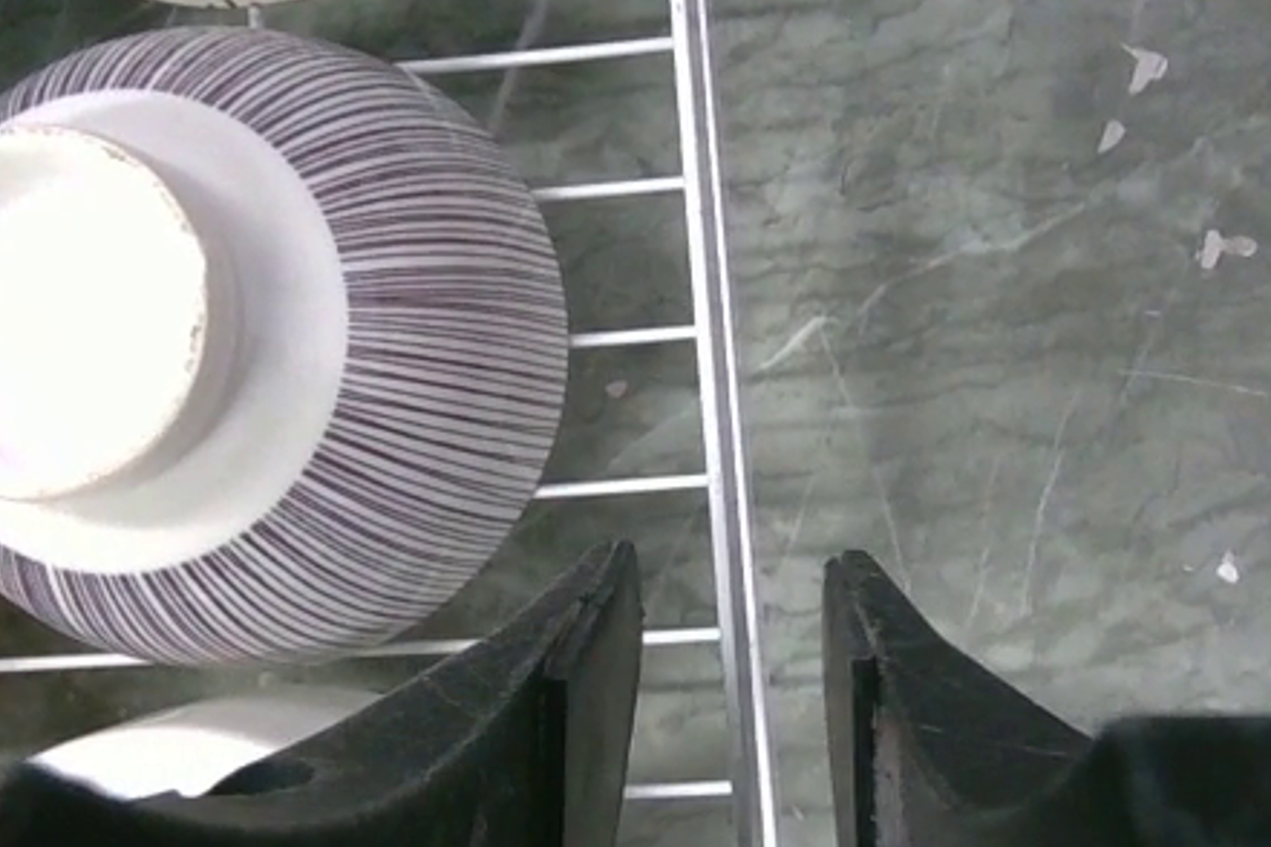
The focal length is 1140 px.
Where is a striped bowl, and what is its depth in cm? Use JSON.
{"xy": [211, 318], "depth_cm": 14.6}
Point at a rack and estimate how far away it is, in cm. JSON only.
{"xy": [704, 203], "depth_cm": 24.4}
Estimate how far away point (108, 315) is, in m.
0.147
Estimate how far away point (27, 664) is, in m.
0.213
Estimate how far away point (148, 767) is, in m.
0.158
